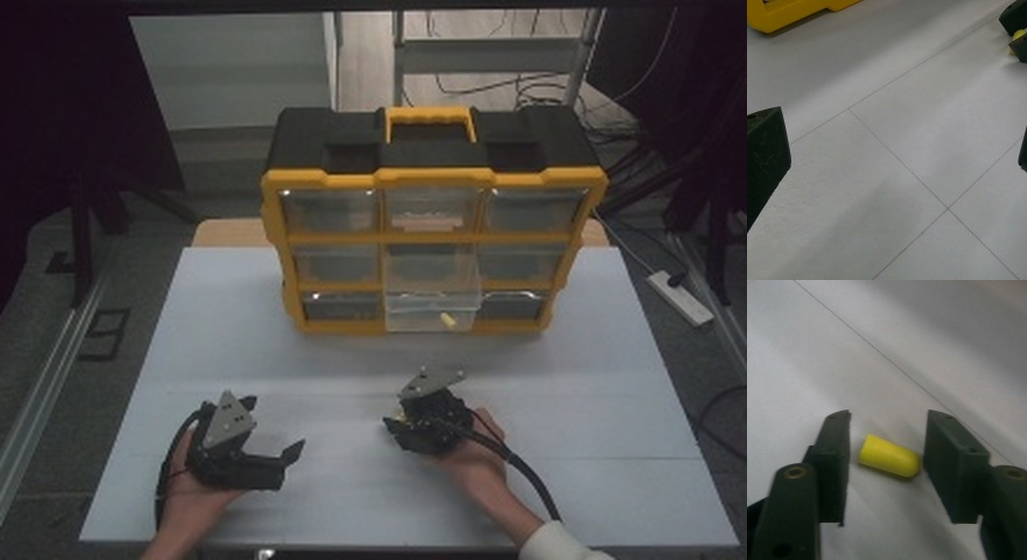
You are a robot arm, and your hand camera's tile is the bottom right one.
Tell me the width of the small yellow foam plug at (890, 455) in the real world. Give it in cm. It's about 1.1 centimetres across.
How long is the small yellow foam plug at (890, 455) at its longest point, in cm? Around 2.5 centimetres, longest side.
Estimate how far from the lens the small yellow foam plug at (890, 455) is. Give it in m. 0.100 metres.
